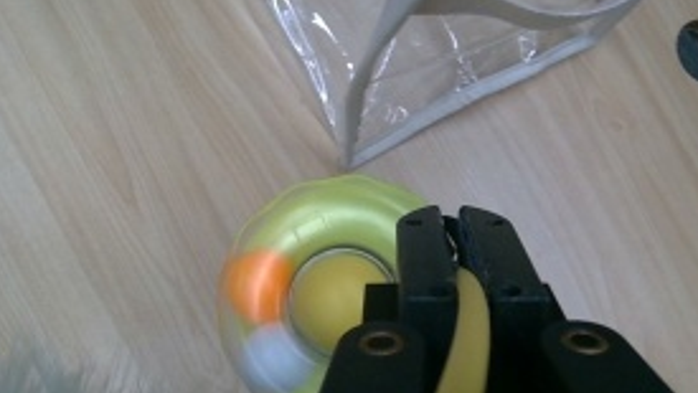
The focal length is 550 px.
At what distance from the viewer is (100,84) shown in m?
0.332

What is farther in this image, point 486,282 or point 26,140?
point 26,140

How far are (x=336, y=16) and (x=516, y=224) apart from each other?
175 mm

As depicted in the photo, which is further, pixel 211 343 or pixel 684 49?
pixel 684 49

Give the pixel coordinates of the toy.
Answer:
[305,290]

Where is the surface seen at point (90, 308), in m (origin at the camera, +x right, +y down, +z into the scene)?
(-0.140, 0.061, 0.314)

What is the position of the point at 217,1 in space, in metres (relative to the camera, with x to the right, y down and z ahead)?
(-0.078, -0.118, 0.346)

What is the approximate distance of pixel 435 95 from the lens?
1.158 ft

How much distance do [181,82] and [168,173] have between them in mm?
55

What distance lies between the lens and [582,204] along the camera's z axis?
13.96 inches

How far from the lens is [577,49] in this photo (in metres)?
0.365

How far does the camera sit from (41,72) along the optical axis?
1.080 ft

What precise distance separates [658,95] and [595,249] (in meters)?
0.124

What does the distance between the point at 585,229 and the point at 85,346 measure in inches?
12.11

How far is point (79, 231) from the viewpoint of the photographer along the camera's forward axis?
319 mm

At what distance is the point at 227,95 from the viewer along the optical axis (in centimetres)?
33.9

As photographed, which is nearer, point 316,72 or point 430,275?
point 430,275

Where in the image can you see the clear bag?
(440, 13)

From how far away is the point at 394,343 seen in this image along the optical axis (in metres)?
0.075
